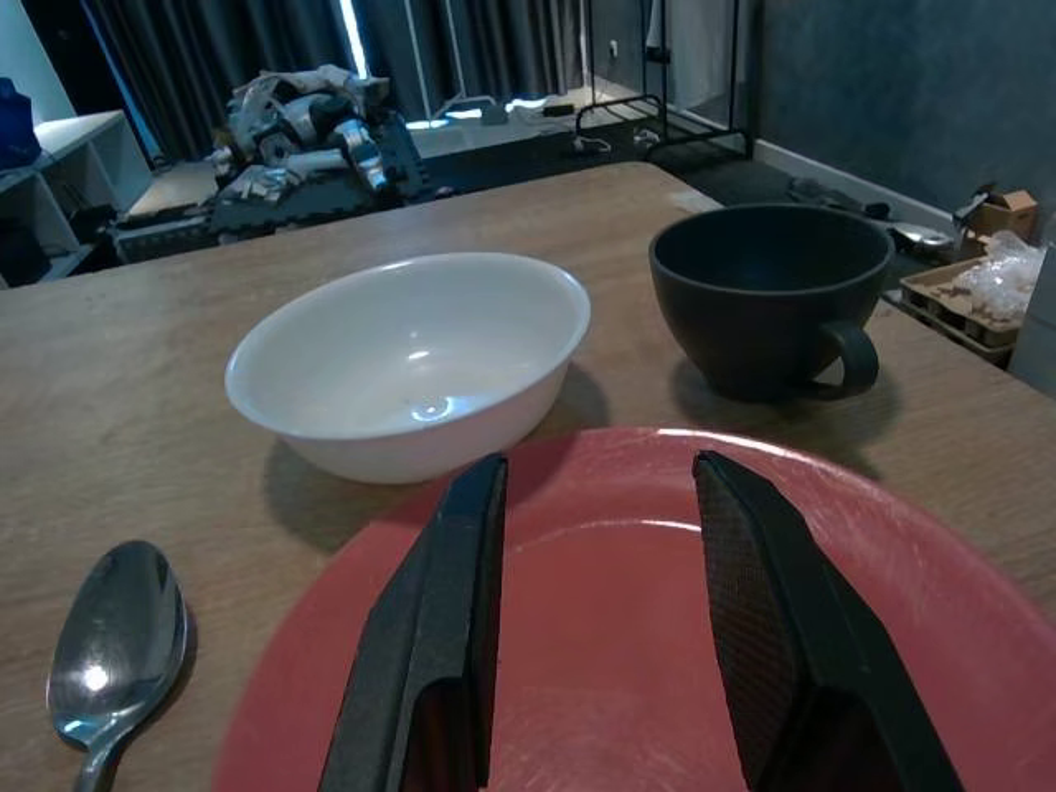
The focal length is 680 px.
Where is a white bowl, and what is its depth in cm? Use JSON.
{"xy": [411, 353], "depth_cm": 34.4}
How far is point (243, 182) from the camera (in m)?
1.536
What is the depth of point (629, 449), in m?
0.258
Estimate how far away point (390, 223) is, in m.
0.555
